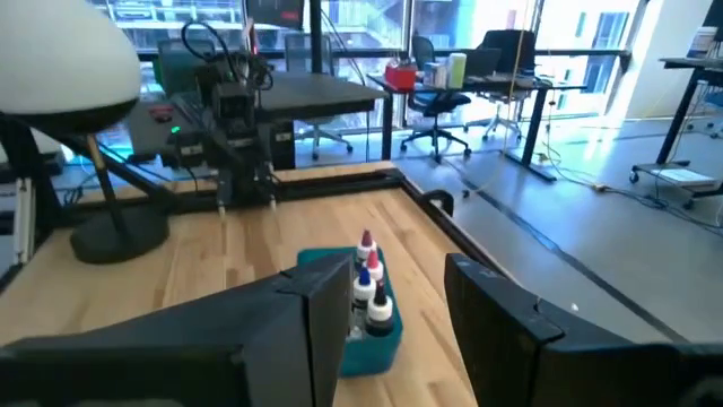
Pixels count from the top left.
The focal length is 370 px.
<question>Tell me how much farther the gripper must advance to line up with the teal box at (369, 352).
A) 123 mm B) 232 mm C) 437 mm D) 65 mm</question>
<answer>B) 232 mm</answer>
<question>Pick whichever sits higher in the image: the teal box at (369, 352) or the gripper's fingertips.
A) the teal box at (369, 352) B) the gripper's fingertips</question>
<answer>B) the gripper's fingertips</answer>
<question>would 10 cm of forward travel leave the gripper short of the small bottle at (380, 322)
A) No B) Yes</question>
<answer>B) Yes</answer>
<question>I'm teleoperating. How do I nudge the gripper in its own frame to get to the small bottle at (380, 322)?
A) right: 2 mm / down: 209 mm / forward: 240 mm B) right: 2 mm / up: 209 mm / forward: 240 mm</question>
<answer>A) right: 2 mm / down: 209 mm / forward: 240 mm</answer>
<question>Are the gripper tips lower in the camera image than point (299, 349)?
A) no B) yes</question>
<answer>A) no</answer>
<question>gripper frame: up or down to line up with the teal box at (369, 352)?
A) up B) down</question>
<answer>B) down</answer>
